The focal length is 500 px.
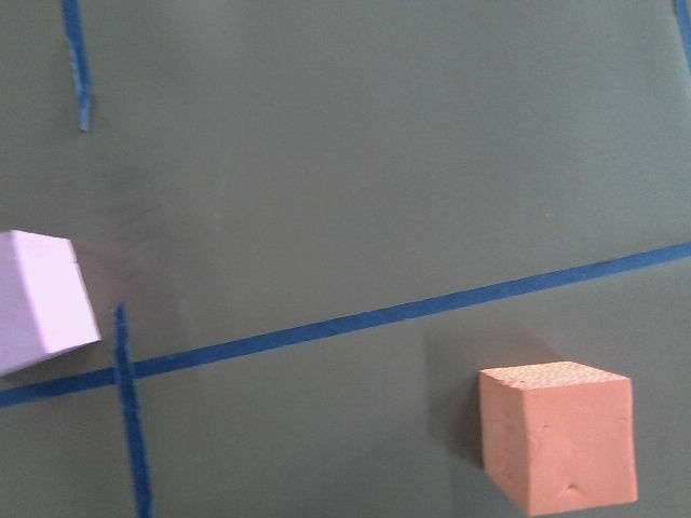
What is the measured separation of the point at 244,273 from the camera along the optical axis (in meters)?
0.299

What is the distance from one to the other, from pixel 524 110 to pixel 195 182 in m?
0.211

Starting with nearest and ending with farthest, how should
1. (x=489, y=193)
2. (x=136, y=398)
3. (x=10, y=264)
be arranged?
(x=10, y=264)
(x=136, y=398)
(x=489, y=193)

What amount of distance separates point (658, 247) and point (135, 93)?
1.124ft

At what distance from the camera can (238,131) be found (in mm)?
303

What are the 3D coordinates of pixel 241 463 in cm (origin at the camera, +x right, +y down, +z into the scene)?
(-6.1, 11.8, 29.3)

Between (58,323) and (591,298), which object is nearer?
(58,323)

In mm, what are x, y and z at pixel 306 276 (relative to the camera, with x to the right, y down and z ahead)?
(-24, 9, 303)

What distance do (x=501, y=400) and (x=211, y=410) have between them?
0.165 m

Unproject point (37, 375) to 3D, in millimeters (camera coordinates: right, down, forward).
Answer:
(-176, 65, 285)

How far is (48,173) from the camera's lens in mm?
292

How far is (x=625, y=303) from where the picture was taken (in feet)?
1.055

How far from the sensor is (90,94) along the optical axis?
0.971 ft

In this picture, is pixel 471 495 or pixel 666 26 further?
pixel 666 26

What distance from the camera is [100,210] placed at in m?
0.293

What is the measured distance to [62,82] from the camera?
0.295 m

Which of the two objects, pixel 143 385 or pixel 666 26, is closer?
pixel 143 385

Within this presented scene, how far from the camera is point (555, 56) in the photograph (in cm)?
32.5

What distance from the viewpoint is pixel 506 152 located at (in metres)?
0.319

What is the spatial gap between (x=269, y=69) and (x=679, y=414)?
340mm

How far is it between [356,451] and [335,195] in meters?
0.155

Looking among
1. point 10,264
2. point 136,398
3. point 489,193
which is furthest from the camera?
point 489,193

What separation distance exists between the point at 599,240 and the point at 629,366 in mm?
83
